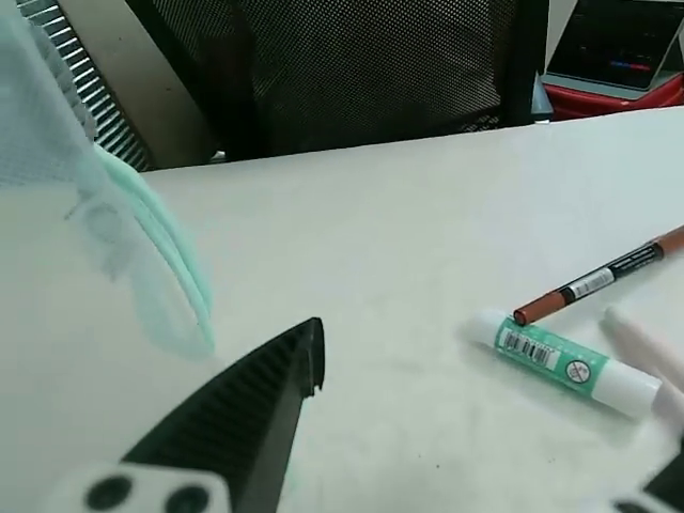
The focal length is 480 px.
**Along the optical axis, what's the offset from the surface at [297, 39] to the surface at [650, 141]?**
-14.2 cm

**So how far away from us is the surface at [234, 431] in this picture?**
9.4 cm

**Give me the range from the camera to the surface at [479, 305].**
27.4 cm

